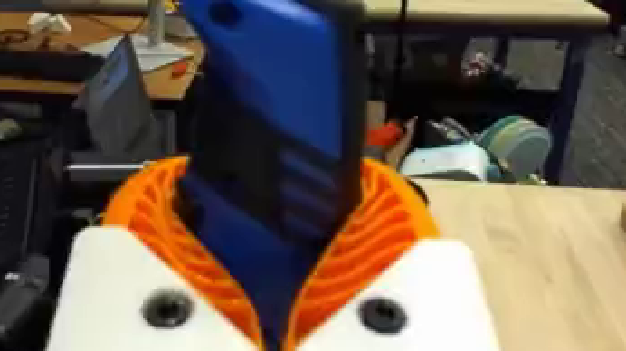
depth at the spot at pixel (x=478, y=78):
2.525 m
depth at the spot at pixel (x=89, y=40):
1.667 m
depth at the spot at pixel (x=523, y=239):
0.802 m
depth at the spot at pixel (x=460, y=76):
2.555 m
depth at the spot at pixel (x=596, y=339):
0.661 m
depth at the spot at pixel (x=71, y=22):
1.812 m
